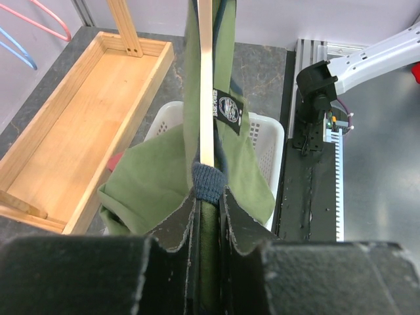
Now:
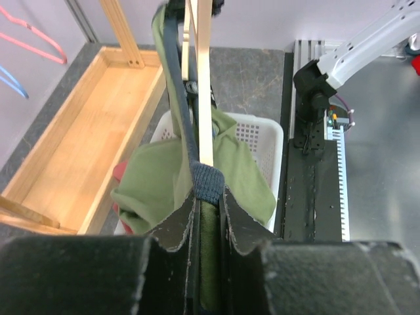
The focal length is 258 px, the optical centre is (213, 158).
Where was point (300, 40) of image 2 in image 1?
[302, 39]
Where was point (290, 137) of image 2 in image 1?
[289, 137]
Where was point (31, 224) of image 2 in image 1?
[17, 214]
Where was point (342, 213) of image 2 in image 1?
[337, 216]
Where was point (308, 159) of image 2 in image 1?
[305, 160]
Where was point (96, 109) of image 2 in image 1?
[90, 97]
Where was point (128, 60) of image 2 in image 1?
[126, 47]
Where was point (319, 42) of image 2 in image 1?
[321, 42]
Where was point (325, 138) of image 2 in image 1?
[324, 140]
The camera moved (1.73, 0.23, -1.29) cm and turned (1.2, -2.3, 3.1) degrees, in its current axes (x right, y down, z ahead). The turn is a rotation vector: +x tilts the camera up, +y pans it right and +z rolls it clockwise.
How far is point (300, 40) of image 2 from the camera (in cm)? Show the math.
Match in image 1: (302, 39)
Lens distortion: small
Without the rotation = (302, 39) rotated by (-1.2, 2.3, -3.1) degrees = (306, 39)
Parallax in x = 306 - 300 = 6 px, too small to triangulate
Depth: about 81.4 cm
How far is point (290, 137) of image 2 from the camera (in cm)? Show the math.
Match in image 1: (289, 137)
Lens distortion: small
Without the rotation = (289, 137) rotated by (-1.2, 2.3, -3.1) degrees = (299, 138)
Parallax in x = 299 - 290 = 9 px, too small to triangulate
Depth: about 63.5 cm
